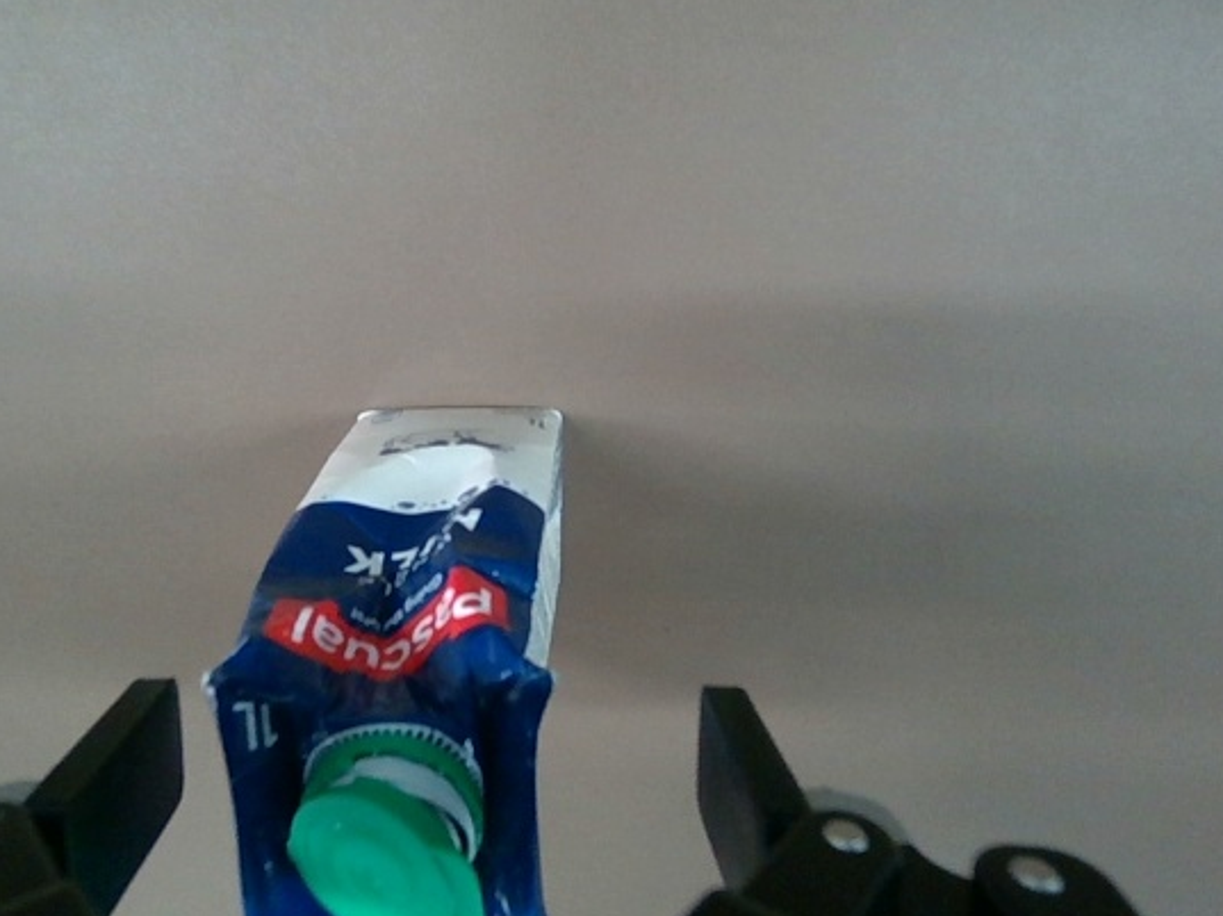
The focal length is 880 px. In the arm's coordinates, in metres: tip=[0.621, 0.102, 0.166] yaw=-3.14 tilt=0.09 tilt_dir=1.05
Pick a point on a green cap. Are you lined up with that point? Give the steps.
Green cap: pixel (381, 873)
Where the gripper would land: (448, 707)
Offset right in the picture ≈ -0.008 m
Offset up in the picture ≈ -0.011 m
Picture right, in the arm's axes = (cos(yaw), sin(yaw)) = (cos(-3.14), sin(-3.14)) = (-1.000, -0.002)
Picture up, in the arm's axes = (-sin(yaw), cos(yaw)) = (0.002, -1.000)
Move = offset right · picture right + offset up · picture up = -0.008 · (-1.000, -0.002) + (-0.011) · (0.002, -1.000) = (0.008, 0.011) m
New position = tip + move = (0.621, 0.102) + (0.008, 0.011) = (0.629, 0.113) m
Length of the move = √(0.008² + 0.011²) = 0.014 m
Lined up (within 0.02 m)? 0.014 < 0.02, so yes
